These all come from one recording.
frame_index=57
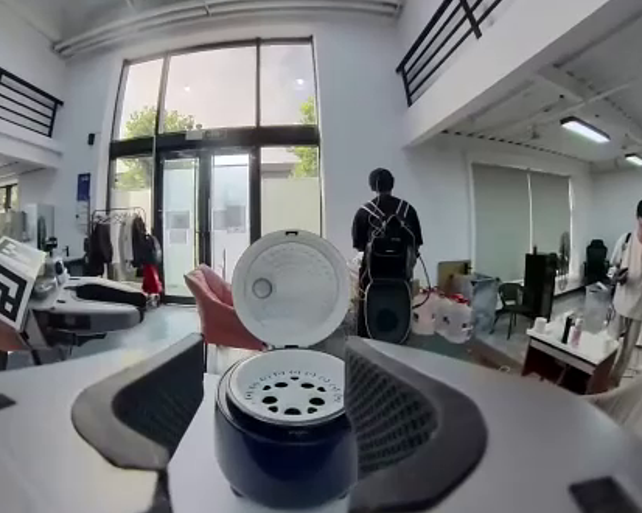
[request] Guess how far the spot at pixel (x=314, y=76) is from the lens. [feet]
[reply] 10.0 feet
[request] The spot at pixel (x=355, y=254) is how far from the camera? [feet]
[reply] 10.6 feet
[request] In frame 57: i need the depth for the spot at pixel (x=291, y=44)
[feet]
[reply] 9.7 feet
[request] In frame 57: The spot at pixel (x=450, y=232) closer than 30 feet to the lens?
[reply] Yes
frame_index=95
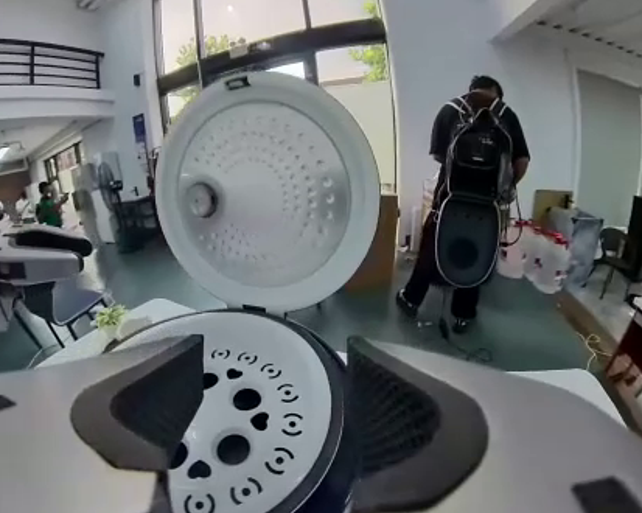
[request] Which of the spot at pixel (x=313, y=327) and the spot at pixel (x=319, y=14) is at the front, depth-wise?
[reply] The spot at pixel (x=313, y=327)
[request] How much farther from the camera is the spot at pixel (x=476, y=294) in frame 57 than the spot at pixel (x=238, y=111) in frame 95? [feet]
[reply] 9.2 feet
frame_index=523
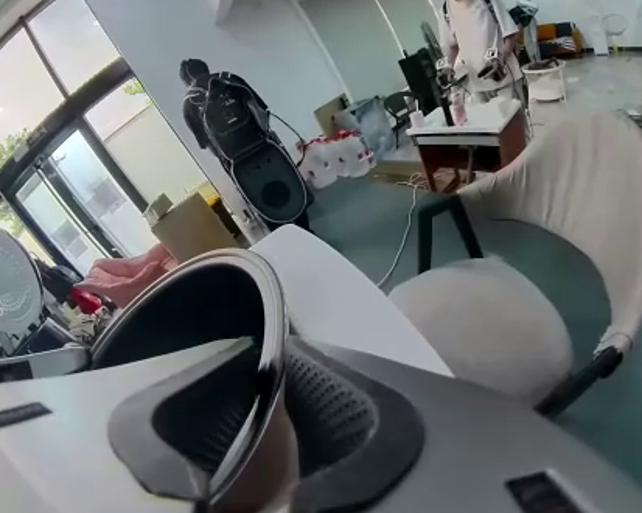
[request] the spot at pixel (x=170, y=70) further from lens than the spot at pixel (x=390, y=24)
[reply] No
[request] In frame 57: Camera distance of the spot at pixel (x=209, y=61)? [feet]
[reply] 9.2 feet
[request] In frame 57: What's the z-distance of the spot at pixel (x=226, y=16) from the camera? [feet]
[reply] 7.7 feet
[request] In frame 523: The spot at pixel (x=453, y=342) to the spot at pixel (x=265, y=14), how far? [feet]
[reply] 12.1 feet
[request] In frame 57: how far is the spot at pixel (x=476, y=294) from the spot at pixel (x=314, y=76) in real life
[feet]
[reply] 12.8 feet
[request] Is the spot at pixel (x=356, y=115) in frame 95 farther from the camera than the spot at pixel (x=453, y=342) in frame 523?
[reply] Yes
